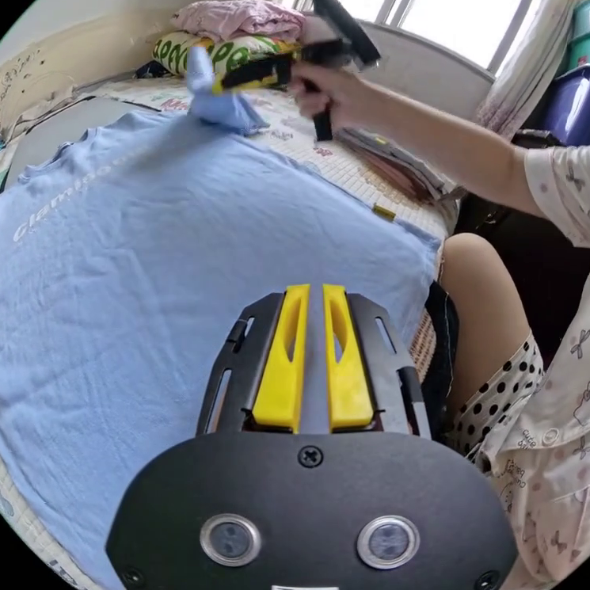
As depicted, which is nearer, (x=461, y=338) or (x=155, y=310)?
(x=155, y=310)

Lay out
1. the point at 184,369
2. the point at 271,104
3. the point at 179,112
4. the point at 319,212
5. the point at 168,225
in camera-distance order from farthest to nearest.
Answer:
the point at 271,104, the point at 179,112, the point at 319,212, the point at 168,225, the point at 184,369

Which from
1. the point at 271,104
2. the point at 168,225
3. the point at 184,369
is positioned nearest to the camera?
the point at 184,369

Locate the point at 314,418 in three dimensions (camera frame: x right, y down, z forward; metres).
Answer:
(0.016, 0.114, 0.188)

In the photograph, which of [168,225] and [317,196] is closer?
[168,225]

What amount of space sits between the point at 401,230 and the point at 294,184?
0.718ft

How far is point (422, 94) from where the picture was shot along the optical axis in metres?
0.840

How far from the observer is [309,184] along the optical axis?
1.262 feet

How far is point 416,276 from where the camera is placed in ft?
1.039

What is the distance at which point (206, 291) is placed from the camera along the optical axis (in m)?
0.231

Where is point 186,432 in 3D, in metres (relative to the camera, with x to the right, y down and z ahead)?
(-0.095, 0.118, 0.160)

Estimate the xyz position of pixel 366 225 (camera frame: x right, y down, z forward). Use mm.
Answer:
(121, -119, 357)

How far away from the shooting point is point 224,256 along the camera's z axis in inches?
10.21

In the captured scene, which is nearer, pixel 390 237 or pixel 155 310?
pixel 155 310

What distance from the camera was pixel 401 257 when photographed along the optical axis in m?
0.331

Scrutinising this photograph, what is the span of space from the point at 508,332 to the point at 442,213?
400 mm

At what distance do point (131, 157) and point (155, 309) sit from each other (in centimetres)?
35.5

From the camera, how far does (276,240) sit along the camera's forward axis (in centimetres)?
29.0

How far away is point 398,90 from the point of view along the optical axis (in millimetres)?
909

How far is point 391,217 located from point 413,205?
15.4cm

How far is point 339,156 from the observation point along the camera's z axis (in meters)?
0.531

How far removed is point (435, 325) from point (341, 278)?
6.67 inches

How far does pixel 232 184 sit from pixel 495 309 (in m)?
0.518
